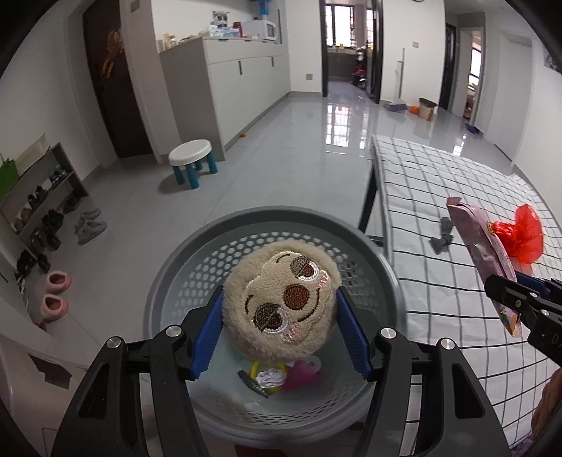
Q1. What's the camera depth reading for the spot at pixel x=130, y=198? (Unit: millimeters) A rough figure will do.
A1. 1166 millimetres.

Q2. How far away from the viewer does the spot at pixel x=320, y=59 sit? (Unit: millimeters) A rough figure will do.
A2. 2172 millimetres.

Q3. Who's closer to the camera, the spot at pixel x=208, y=145 or the spot at pixel x=308, y=108?
A3. The spot at pixel x=208, y=145.

Q4. Please compare the spot at pixel x=330, y=276 and the spot at pixel x=272, y=346 and say which is nearer to the camera.
A4. The spot at pixel x=272, y=346.

Q5. Estimate the distance from the camera to the spot at pixel x=310, y=92. (Unit: millimeters) A rough figure will do.
A5. 2581 millimetres.

